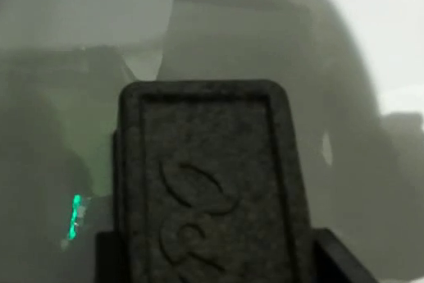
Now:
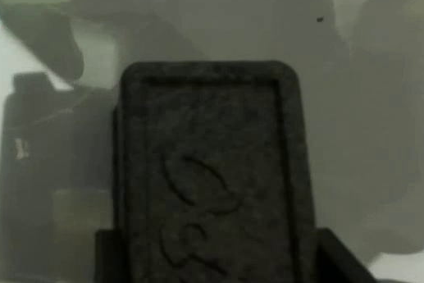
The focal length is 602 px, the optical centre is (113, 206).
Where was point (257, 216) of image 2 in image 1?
moved
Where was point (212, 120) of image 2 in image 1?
moved
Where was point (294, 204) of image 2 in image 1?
moved
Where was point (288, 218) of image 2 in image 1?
moved
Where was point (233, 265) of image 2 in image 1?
moved
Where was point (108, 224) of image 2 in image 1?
moved
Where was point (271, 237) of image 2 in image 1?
moved
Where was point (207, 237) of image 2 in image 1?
moved
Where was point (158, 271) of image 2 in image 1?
moved
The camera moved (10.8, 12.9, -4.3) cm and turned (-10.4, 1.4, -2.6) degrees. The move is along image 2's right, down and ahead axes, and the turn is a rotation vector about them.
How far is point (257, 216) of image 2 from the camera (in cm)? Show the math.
In image 1: it moved, so can't triangulate
Depth ≈ 15.7 cm
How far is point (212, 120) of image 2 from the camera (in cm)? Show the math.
In image 1: it moved, so can't triangulate
Depth ≈ 16.6 cm
